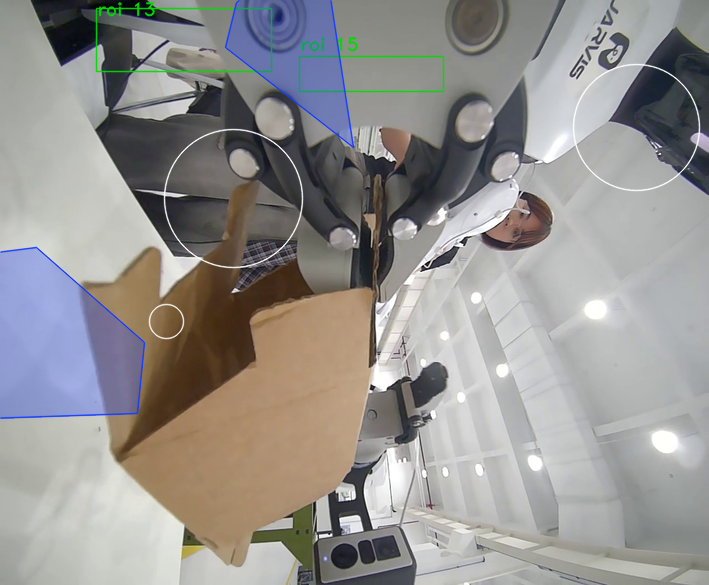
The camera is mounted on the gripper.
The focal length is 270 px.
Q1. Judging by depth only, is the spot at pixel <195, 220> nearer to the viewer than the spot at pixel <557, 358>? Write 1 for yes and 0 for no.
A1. 1

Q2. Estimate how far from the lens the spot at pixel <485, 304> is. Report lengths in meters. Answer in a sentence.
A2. The camera is 4.93 metres from the spot at pixel <485, 304>.

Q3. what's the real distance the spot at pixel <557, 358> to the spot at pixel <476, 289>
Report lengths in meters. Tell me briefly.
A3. roughly 1.84 metres

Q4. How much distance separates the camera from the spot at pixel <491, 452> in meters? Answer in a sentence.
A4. That's 4.75 metres.

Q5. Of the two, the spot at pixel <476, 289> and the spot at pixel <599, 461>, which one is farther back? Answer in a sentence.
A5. The spot at pixel <476, 289> is farther.

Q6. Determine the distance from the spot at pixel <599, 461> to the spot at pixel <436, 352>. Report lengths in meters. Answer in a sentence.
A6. My estimate is 3.42 metres.

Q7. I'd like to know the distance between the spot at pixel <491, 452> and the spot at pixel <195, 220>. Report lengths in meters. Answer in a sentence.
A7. It comes to 5.72 metres.

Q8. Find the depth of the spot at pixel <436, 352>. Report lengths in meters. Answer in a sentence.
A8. I'd estimate 6.26 metres.

